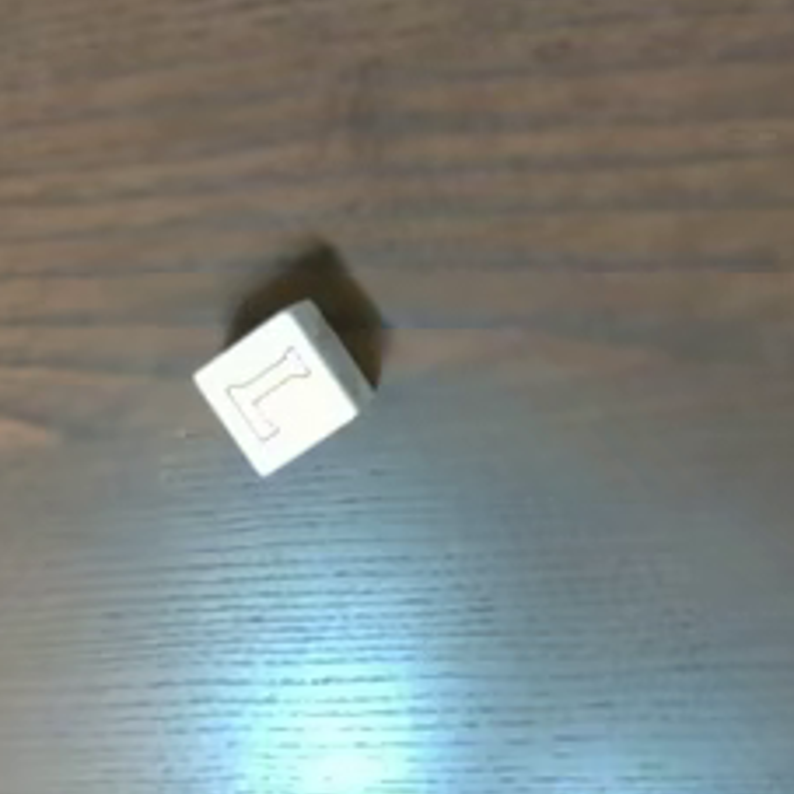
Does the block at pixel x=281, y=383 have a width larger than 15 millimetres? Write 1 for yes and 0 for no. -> 1
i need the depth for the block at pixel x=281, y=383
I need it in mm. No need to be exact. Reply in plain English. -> 270 millimetres, roughly.
